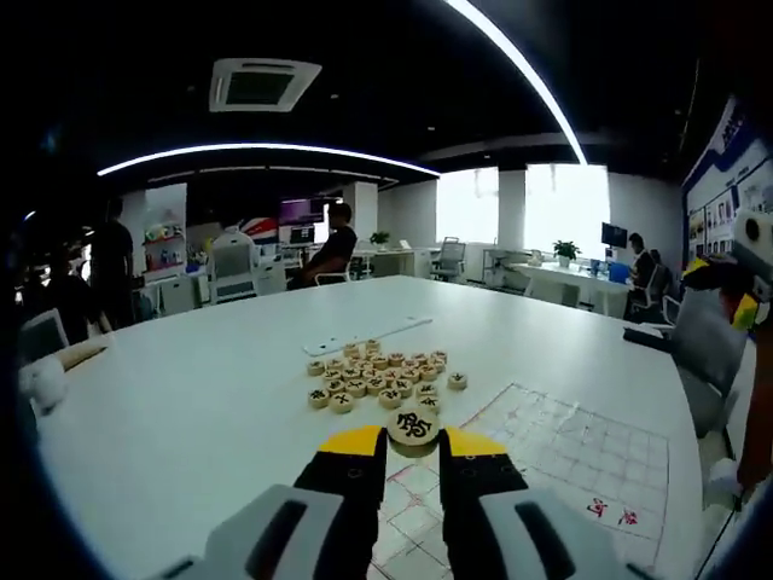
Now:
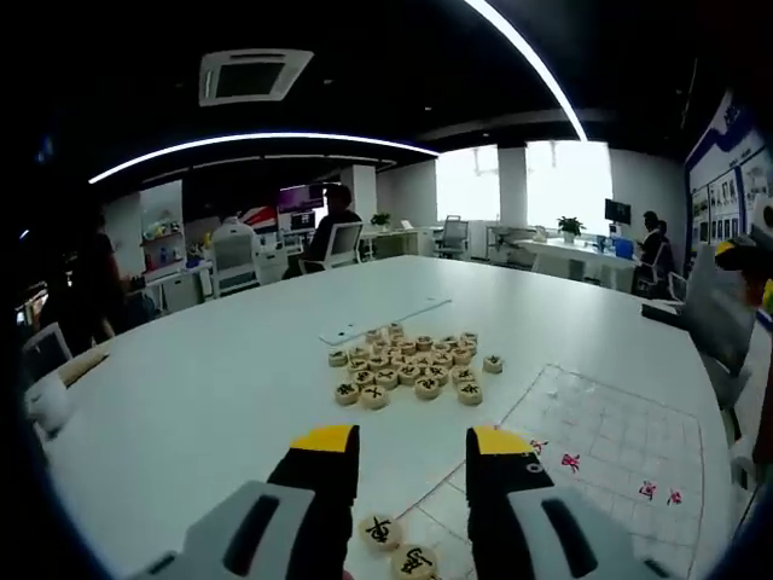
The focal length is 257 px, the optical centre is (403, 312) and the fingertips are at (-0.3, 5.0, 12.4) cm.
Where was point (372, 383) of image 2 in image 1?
[342, 391]
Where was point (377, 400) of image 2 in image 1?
[344, 406]
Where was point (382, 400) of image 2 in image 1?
[348, 406]
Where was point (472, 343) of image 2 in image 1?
[441, 361]
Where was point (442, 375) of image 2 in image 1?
[406, 388]
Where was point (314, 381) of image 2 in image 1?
[291, 387]
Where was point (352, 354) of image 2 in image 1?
[328, 365]
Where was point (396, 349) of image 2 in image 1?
[369, 363]
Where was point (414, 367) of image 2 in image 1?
[382, 380]
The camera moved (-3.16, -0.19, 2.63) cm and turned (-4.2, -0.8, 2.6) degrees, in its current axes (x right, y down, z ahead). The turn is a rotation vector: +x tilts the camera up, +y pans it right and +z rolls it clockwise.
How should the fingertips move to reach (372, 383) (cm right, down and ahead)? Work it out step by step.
Match in image 1: (342, 391)
Lens distortion: too large to triangulate
Depth ≈ 27.8 cm
Right of the camera ≈ -3.5 cm
Down from the camera ≈ 7.9 cm
Offset = (right, down, depth) - fingertips = (-3.5, 7.9, 27.8) - (-0.3, 5.0, 12.4) = (-3.2, 2.9, 15.4) cm
Between the fingers? no
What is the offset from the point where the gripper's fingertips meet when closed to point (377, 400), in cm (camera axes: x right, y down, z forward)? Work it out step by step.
Match in image 1: (344, 406)
Lens distortion: too large to triangulate
Depth ≈ 24.5 cm
Right of the camera ≈ -2.6 cm
Down from the camera ≈ 8.8 cm
Offset = (right, down, depth) - fingertips = (-2.6, 8.8, 24.5) - (-0.3, 5.0, 12.4) = (-2.3, 3.8, 12.1) cm
Between the fingers? no
